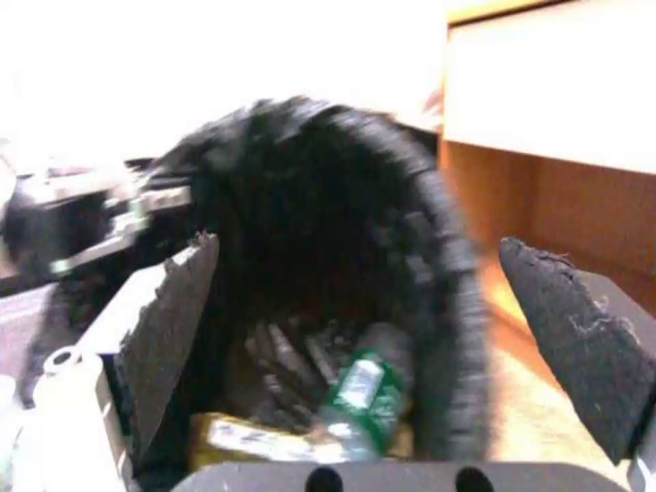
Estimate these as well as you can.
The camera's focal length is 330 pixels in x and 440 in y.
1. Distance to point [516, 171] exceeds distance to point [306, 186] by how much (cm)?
around 48.5 cm
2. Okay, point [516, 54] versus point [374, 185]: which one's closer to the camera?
point [374, 185]
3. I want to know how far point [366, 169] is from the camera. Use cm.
around 22.9 cm
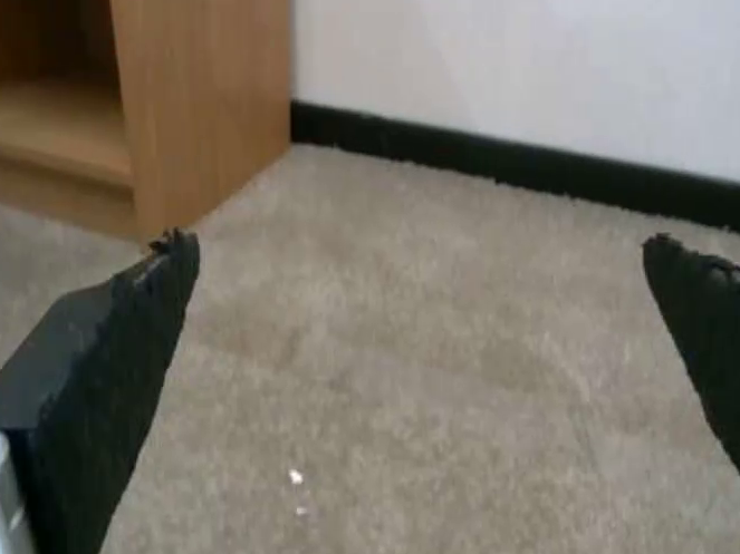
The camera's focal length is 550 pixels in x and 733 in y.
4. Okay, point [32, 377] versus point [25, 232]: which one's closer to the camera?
point [32, 377]
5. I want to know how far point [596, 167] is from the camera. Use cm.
around 68.4 cm
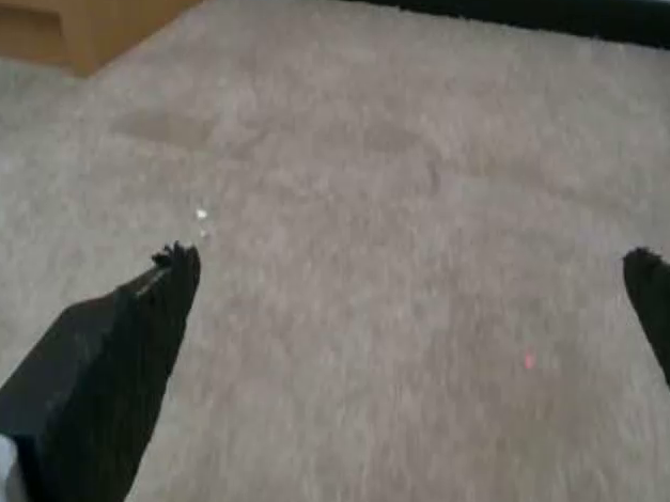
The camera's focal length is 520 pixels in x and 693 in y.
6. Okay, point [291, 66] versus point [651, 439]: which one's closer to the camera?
point [651, 439]
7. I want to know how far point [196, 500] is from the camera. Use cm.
around 26.9 cm
